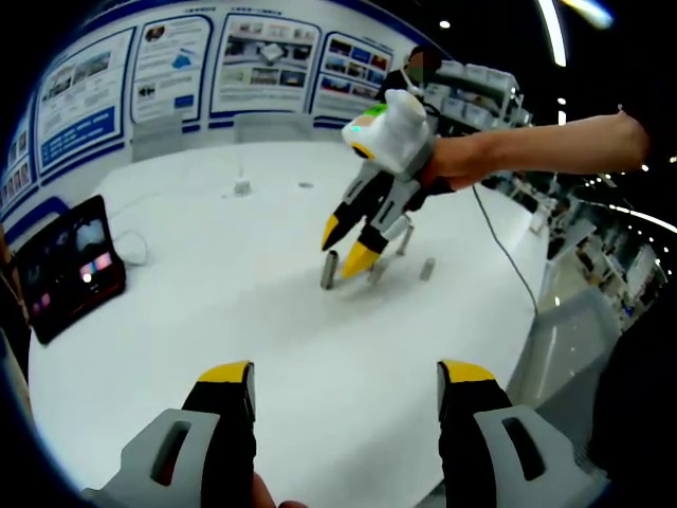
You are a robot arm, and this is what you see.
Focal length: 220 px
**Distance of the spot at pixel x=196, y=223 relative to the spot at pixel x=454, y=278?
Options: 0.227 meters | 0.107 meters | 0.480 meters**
0.480 meters

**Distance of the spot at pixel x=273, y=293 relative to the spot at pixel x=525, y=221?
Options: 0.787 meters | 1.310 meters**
1.310 meters

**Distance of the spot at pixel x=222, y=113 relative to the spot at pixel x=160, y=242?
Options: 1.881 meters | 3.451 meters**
1.881 meters

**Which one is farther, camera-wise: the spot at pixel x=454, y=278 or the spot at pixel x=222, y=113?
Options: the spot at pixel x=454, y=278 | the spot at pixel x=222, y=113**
the spot at pixel x=222, y=113

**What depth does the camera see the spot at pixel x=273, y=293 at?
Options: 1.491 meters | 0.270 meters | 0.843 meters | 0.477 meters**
0.270 meters

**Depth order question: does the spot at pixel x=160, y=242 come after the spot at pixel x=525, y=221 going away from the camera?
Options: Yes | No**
No

